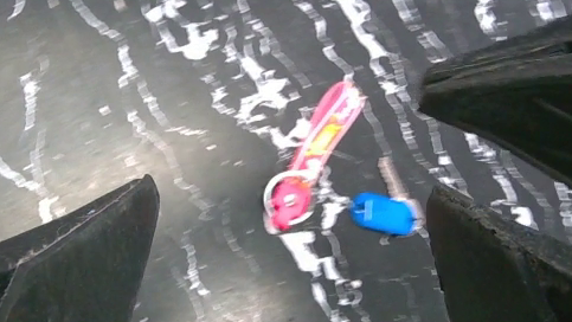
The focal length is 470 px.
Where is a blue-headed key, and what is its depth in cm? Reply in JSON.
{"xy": [381, 213], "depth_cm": 29.9}
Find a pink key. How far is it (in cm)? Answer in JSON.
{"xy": [319, 143], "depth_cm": 29.3}
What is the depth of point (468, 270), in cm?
11.2
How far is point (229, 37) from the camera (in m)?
0.287
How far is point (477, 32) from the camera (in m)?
0.417
